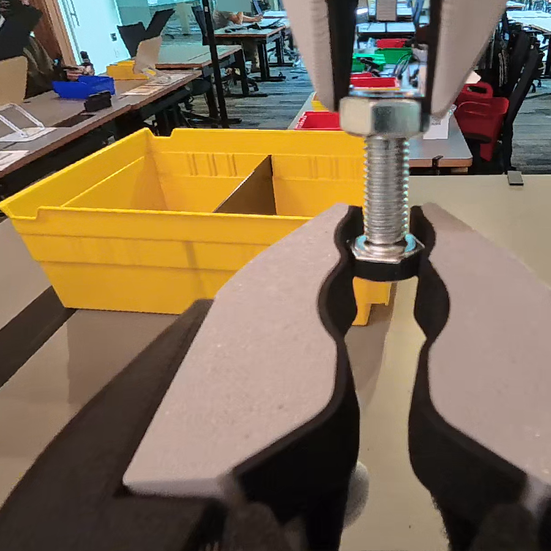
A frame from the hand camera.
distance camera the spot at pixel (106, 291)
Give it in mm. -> Close to 449 mm.
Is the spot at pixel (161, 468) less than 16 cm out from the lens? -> yes
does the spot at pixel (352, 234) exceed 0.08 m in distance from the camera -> yes
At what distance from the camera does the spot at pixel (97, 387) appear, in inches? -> Maybe 15.2 in.
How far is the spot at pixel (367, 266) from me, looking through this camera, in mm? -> Depth: 103 mm.
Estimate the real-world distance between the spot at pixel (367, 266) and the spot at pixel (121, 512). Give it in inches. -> Somewhere around 2.4 in.
